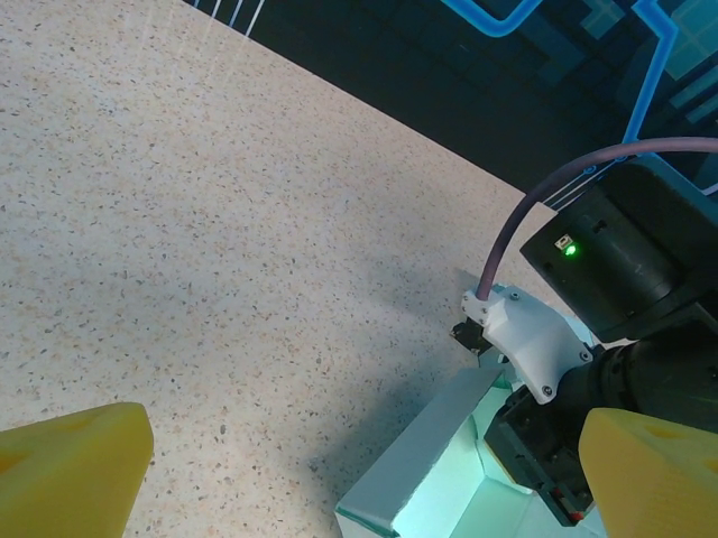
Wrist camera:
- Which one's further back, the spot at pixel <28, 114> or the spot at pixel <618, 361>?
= spot at pixel <28, 114>
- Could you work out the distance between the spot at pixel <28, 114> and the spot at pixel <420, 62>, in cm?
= 38.4
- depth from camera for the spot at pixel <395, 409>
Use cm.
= 33.9
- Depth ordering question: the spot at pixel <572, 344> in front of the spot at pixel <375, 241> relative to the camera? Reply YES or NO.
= YES
